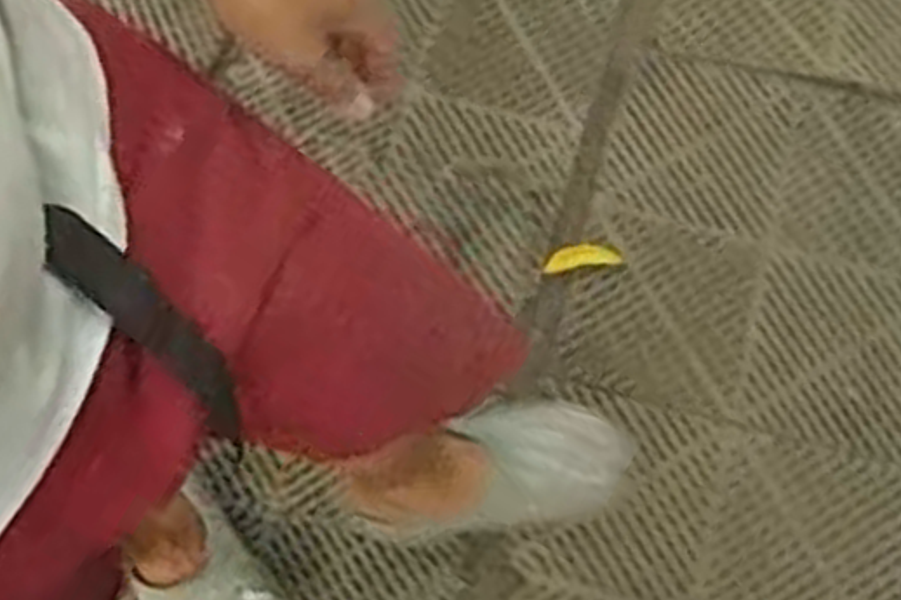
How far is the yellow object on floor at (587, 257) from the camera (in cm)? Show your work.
Edge pixels: (540, 268), (622, 256)
True span ≈ 9.1 cm
Apparent span = √((622 - 540)² + (268 - 256)²) = 83 px
Focal length ≈ 1300 px
Distance from the camera = focal length · true span / apparent span = 1300 · 9.1 / 83 = 142.5 cm
